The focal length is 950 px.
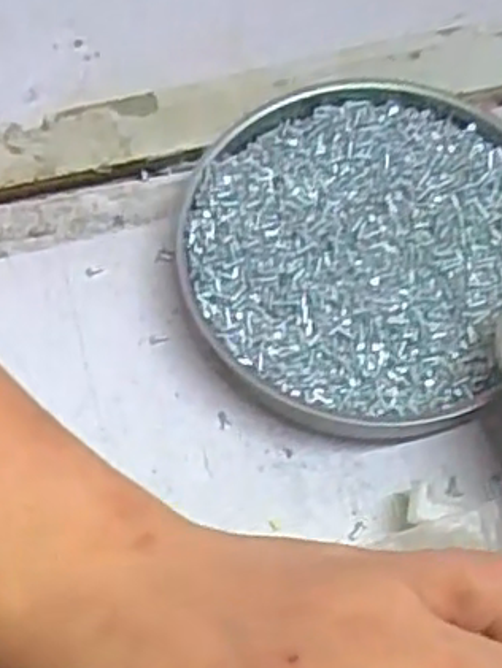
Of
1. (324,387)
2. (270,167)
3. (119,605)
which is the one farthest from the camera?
(270,167)

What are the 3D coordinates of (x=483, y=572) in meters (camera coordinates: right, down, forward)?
(0.052, 0.053, 0.208)

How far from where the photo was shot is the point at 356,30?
1.316 ft

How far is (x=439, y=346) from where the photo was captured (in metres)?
0.32

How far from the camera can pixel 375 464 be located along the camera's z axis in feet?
1.05

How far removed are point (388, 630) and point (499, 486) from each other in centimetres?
13.3

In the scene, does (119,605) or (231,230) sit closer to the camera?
(119,605)

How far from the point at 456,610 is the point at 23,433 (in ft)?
0.36

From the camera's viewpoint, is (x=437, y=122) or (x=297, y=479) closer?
(x=297, y=479)

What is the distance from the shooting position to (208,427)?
12.93 inches

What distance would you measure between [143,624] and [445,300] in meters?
0.18

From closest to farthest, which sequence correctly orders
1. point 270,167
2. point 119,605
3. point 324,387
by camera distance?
point 119,605 < point 324,387 < point 270,167

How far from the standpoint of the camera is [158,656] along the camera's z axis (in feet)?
0.64

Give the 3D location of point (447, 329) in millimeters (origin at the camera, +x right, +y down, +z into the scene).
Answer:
(66, -1, 326)

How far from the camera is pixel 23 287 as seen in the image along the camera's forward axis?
0.35m

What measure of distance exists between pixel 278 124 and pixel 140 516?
188mm

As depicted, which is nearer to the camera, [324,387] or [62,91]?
[324,387]

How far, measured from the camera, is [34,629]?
20.0cm

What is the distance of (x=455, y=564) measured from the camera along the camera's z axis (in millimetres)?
210

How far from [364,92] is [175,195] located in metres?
0.08

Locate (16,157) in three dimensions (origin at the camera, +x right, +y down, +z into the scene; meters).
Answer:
(-0.090, -0.066, 0.373)

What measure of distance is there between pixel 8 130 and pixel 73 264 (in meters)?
0.06

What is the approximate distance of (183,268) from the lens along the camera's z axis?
0.34 metres
